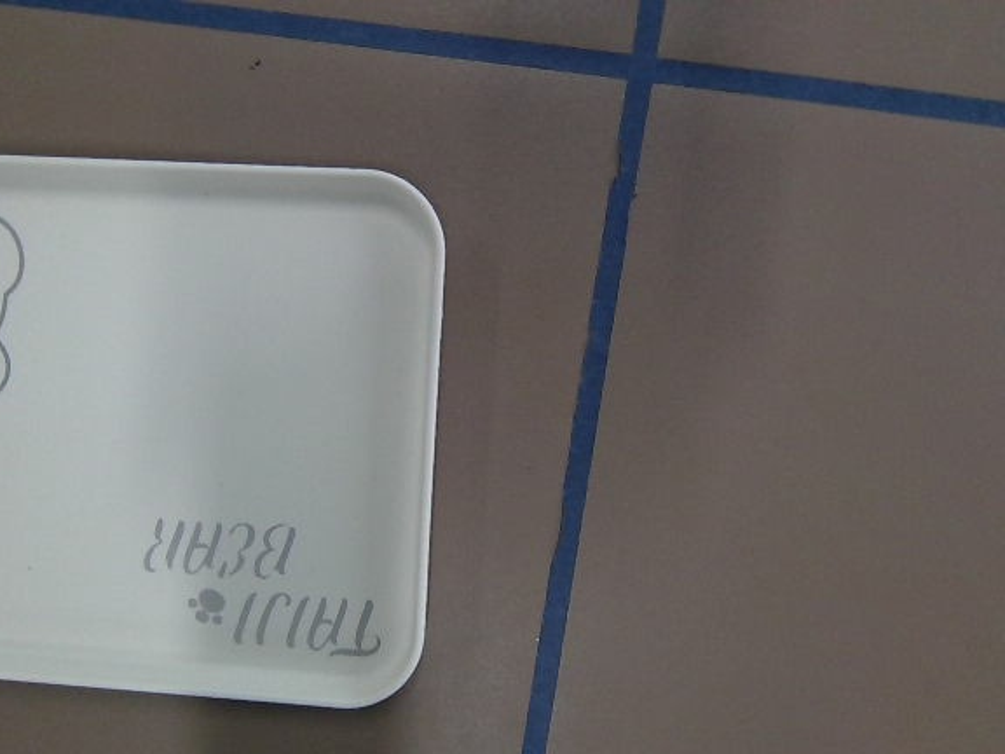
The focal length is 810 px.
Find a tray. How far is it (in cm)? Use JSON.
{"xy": [164, 367], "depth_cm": 34.6}
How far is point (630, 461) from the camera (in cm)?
33.8
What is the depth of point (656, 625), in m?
0.341
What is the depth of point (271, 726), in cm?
35.2
